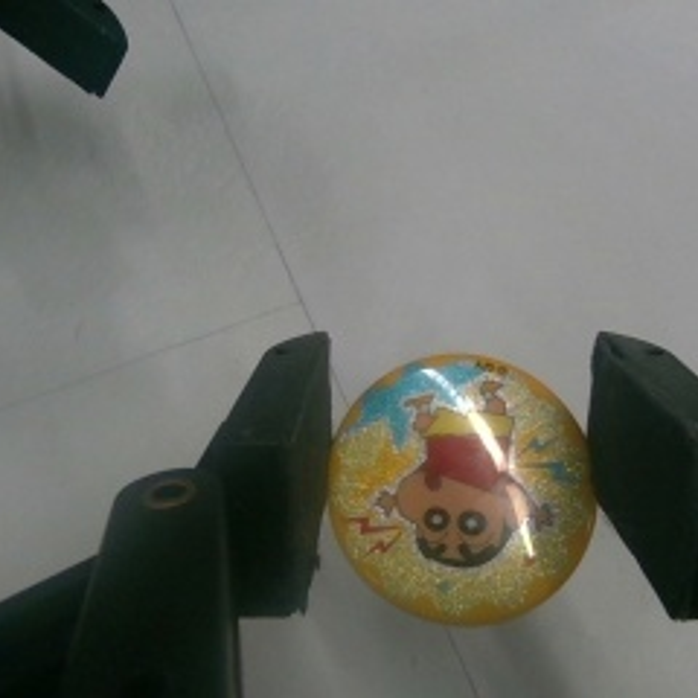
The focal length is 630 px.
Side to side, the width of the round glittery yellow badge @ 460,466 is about 1.4 in.
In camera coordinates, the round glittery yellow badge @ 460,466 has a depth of 3.3 in.
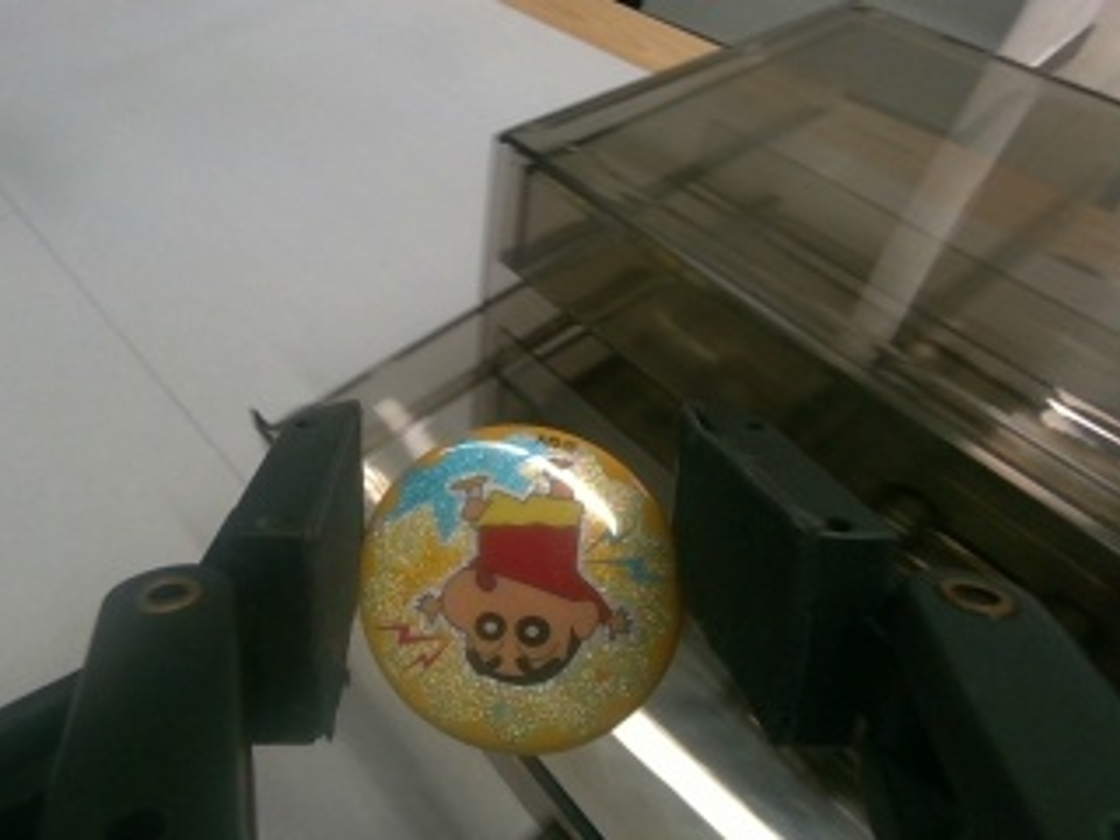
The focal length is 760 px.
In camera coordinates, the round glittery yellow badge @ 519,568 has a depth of 3.3 in.
